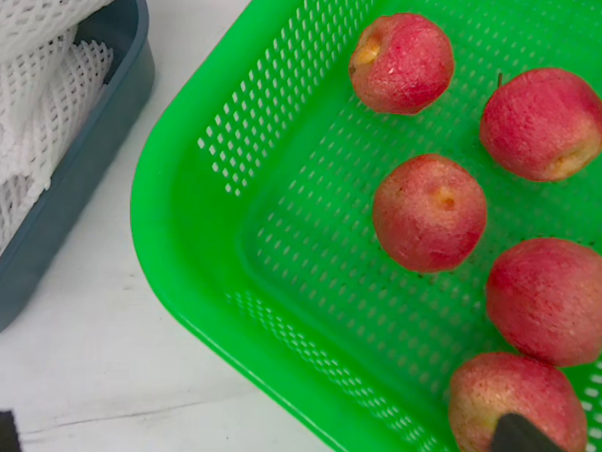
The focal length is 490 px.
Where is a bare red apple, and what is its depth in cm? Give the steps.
Location: (430, 201)
Edges: (388, 255), (469, 174)
Span in the image = √((469 − 388)² + (255 − 174)²) = 115 px
Physical span ≈ 5.8 cm
Distance from the camera = focal length × physical span / span in the image = 490 × 5.8 / 115 = 24.7 cm
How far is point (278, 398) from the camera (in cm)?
18.7
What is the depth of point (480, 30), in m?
0.34
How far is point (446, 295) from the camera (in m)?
0.28
